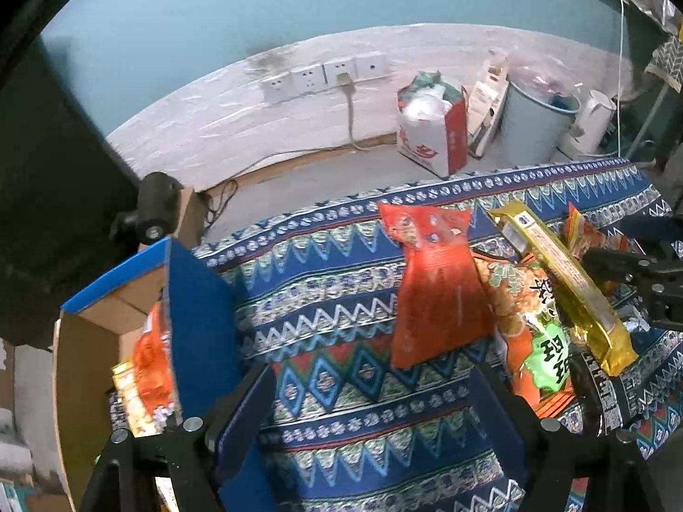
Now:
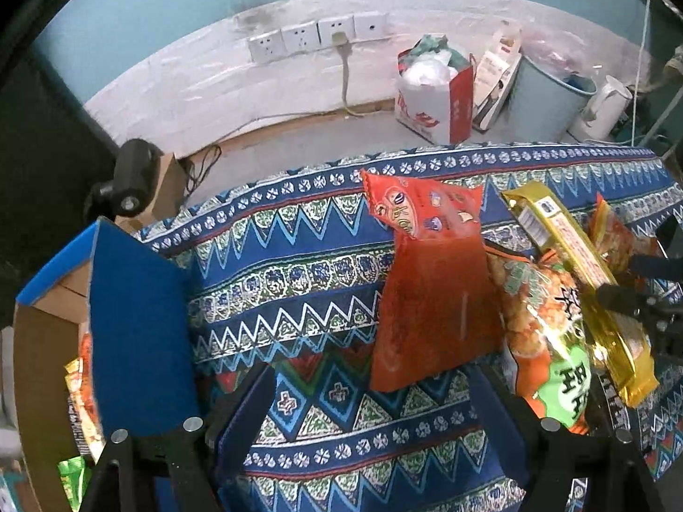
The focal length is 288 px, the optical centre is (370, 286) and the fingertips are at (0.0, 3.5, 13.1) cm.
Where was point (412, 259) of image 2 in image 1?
[419, 267]
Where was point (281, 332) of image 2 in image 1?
[319, 327]
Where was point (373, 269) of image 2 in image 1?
[389, 277]
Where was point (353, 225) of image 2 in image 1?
[372, 245]
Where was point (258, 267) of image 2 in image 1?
[299, 279]
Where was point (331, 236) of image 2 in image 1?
[355, 253]
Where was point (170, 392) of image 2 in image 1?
[224, 383]
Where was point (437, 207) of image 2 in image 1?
[435, 226]
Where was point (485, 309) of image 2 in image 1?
[477, 301]
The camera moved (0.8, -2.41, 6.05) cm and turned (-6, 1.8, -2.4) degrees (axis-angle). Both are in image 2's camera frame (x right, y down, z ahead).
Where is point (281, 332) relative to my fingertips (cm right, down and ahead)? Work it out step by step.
In image 1: (319, 327)
Lens distortion: small
With the camera's turn undone = (319, 327) rotated by (6, -1.8, 2.4) degrees = (309, 294)
Shift in y = 294 − 332 = -38 px
Pixels from centre = 294 − 286 = 8 px
Depth = (focal length × move down − pixels from centre × move ahead) ÷ shift = (288 × (-2.41) − 8 × 6.05) ÷ (-38) = (-694.08 − 48.4) ÷ (-38) = -742.48 ÷ (-38) = 19.5 cm
Right of the camera ≈ -6.4 cm
Down from the camera ≈ 3.2 cm
Offset = (right, down, depth) − fingertips = (-6.4, 3.2, 19.5) − (0.0, 3.5, 13.1) = (-6.4, -0.3, 6.4) cm
Is that point where the fingertips would close? no
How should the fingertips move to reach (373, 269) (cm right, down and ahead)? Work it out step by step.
In image 1: (389, 277)
Lens distortion: small
With the camera's turn undone = (389, 277) rotated by (6, -1.8, 2.4) degrees = (381, 247)
Shift in y = 247 − 269 = -22 px
Pixels from centre = 247 − 286 = -39 px
Depth = (focal length × move down − pixels from centre × move ahead) ÷ shift = (288 × (-2.41) − (-39) × 6.05) ÷ (-22) = (-694.08 − (-235.95)) ÷ (-22) = -458.13 ÷ (-22) = 20.8 cm
Right of the camera = (x − centre x) × depth ÷ focal length = (373 − 370) × 20.8 ÷ 288 = 0.2 cm
Down from the camera = (y − centre y) × depth ÷ focal length = (269 − 286) × 20.8 ÷ 288 = -1.2 cm
Offset = (right, down, depth) − fingertips = (0.2, -1.2, 20.8) − (0.0, 3.5, 13.1) = (0.2, -4.7, 7.7) cm
Is that point where the fingertips would close? no
